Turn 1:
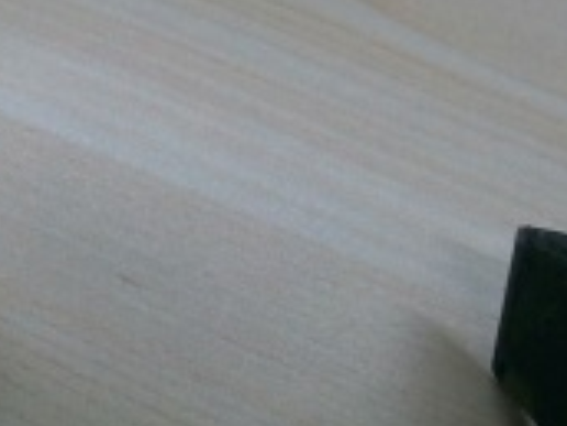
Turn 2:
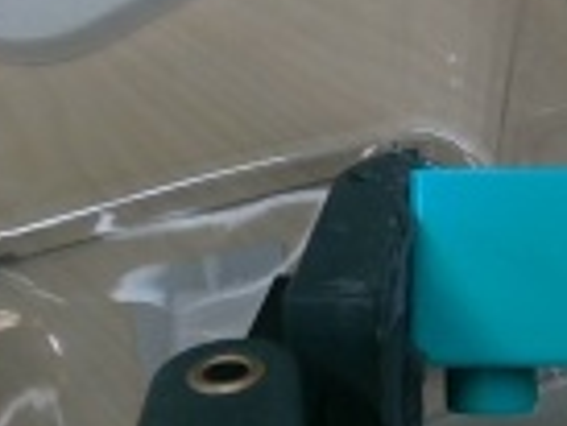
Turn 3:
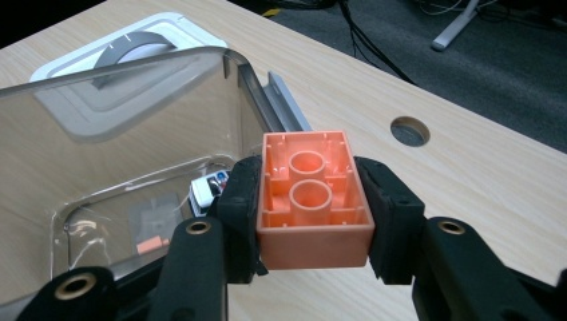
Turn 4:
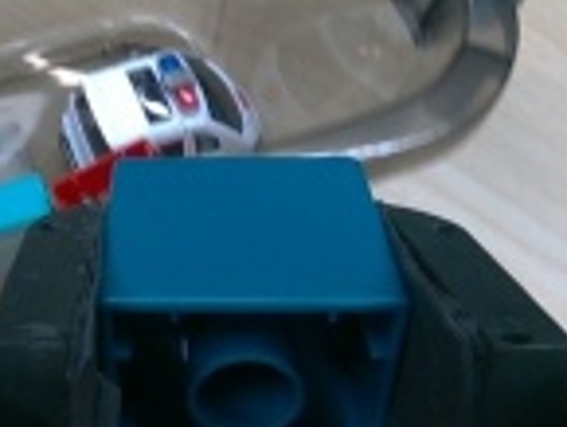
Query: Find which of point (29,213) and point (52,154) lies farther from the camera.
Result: Point (52,154), it's more distant.
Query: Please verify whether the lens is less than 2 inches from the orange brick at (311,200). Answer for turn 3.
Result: no
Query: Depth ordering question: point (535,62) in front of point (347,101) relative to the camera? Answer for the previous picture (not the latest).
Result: no
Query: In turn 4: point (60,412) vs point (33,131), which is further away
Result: The more distant is point (33,131).
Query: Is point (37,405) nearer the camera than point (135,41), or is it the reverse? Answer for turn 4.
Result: The nearer one is point (37,405).
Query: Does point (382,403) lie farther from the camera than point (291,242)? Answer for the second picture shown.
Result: no
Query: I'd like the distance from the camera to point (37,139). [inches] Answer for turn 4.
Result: It's 11.4 inches away.
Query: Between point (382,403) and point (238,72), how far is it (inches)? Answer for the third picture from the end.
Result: Estimated: 9.1 inches.
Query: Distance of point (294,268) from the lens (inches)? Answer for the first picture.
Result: Around 4.4 inches.
